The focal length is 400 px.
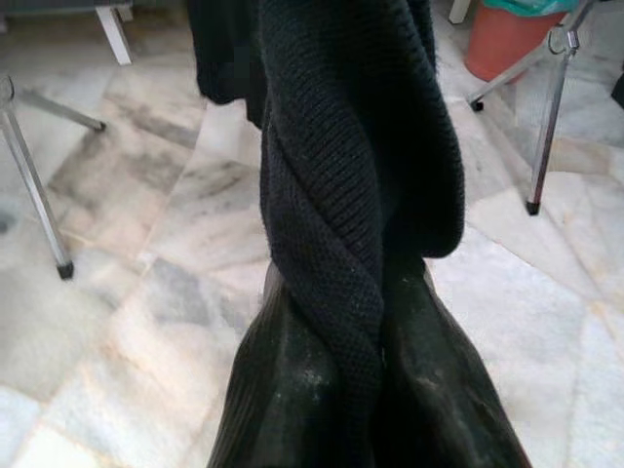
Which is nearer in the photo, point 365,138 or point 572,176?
point 365,138

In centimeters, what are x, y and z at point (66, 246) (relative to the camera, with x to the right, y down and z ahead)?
(-53.1, 2.5, 83.5)

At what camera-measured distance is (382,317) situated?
0.062 meters

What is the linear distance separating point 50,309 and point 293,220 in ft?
2.912

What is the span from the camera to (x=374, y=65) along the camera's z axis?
6.0 centimetres

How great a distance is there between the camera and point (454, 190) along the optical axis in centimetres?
7.1

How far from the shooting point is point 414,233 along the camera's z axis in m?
0.080

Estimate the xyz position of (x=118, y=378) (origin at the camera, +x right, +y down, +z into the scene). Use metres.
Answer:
(-0.357, 0.260, 0.708)

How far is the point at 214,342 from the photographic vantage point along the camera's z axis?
2.454 ft

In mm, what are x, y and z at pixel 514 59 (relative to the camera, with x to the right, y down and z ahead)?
(545, -482, 1089)

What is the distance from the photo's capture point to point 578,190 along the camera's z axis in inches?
38.64

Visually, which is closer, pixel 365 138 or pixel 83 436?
pixel 365 138

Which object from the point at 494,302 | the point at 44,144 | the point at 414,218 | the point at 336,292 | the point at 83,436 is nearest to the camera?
the point at 336,292

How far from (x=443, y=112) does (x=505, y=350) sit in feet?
2.688

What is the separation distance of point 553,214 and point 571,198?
0.081 m

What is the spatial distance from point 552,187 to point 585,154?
17.2 cm

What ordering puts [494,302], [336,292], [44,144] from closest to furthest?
1. [336,292]
2. [494,302]
3. [44,144]

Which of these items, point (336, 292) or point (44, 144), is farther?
point (44, 144)

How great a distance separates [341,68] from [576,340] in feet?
3.008

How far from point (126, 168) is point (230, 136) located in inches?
10.32

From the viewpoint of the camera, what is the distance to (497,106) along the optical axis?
1.128 meters

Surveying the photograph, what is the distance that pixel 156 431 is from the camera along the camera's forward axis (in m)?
0.673

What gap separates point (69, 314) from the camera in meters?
0.763
